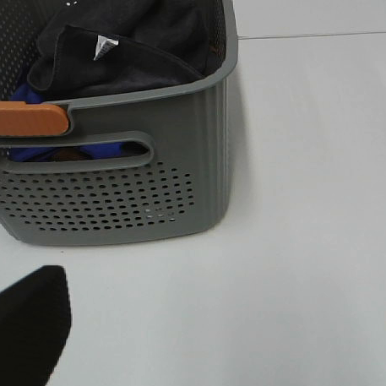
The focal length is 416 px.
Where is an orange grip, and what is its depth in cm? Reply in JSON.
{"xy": [16, 118], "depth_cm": 27.8}
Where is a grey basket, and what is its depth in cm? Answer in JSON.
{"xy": [110, 203], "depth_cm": 36.7}
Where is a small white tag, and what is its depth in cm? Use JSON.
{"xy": [102, 46], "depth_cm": 44.7}
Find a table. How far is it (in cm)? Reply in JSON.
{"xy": [345, 169], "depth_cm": 49.3}
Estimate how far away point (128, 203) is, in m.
0.369
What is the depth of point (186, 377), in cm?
34.0
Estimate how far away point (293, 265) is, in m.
0.407
